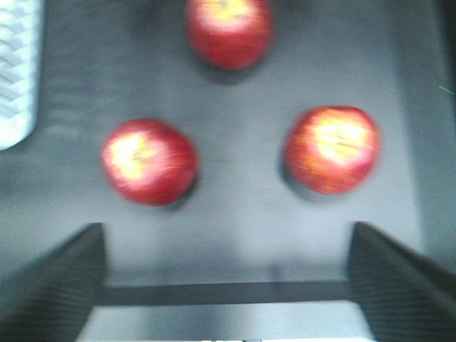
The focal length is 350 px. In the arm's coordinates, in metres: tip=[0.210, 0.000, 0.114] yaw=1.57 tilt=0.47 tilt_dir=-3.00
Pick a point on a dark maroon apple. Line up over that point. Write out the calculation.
Dark maroon apple: pixel (230, 31)
Where the gripper would land: (237, 215)
Error right in the image ≈ -0.006 m
Error up in the image ≈ 0.142 m
Image right, in the arm's axes = (cos(yaw), sin(yaw)) = (cos(1.57), sin(1.57)) = (0.001, 1.000)
Image up, in the arm's axes = (-sin(yaw), cos(yaw)) = (-1.000, 0.001)
Move = error right × image right + error up × image up = -0.006 × (0.001, 1.000) + 0.142 × (-1.000, 0.001) = (-0.142, -0.006) m
New position = tip + move = (0.210, 0.000) + (-0.142, -0.006) = (0.068, -0.006) m
Length of the move = √((-0.142)² + (-0.006)²) = 0.142 m
Lined up before the move (within 0.02 m)? 0.142 ≥ 0.02, so no
